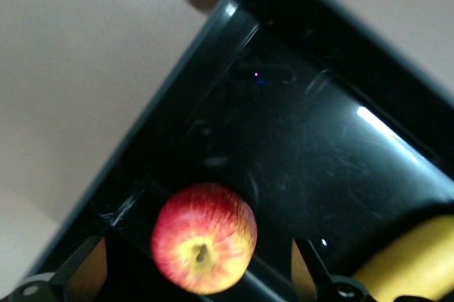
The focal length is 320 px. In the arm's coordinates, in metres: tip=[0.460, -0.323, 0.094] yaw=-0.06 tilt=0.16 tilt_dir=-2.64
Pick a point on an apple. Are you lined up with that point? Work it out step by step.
Apple: pixel (203, 237)
Where the gripper would land: (209, 225)
Offset right in the picture ≈ -0.005 m
Offset up in the picture ≈ -0.008 m
Picture right, in the arm's axes = (cos(yaw), sin(yaw)) = (cos(-0.06), sin(-0.06)) = (0.998, -0.060)
Picture up, in the arm's axes = (-sin(yaw), cos(yaw)) = (0.060, 0.998)
Move = offset right × picture right + offset up × picture up = -0.005 × (0.998, -0.060) + (-0.008) × (0.060, 0.998) = (-0.005, -0.008) m
Goal = tip + move = (0.460, -0.323) + (-0.005, -0.008) = (0.455, -0.331) m
Distance to move = √((-0.005)² + (-0.008)²) = 0.009 m
Lined up (within 0.02 m)? 0.009 < 0.02, so yes
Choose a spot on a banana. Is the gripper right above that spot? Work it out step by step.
Banana: pixel (424, 259)
Where the gripper would land: (209, 225)
Offset right in the picture ≈ 0.143 m
Offset up in the picture ≈ -0.033 m
Picture right, in the arm's axes = (cos(yaw), sin(yaw)) = (cos(-0.06), sin(-0.06)) = (0.998, -0.060)
Picture up, in the arm's axes = (-sin(yaw), cos(yaw)) = (0.060, 0.998)
Move = offset right × picture right + offset up × picture up = 0.143 × (0.998, -0.060) + (-0.033) × (0.060, 0.998) = (0.141, -0.042) m
Goal = tip + move = (0.460, -0.323) + (0.141, -0.042) = (0.601, -0.365) m
Distance to move = √(0.141² + (-0.042)²) = 0.147 m
Lined up (within 0.02 m)? 0.147 ≥ 0.02, so no
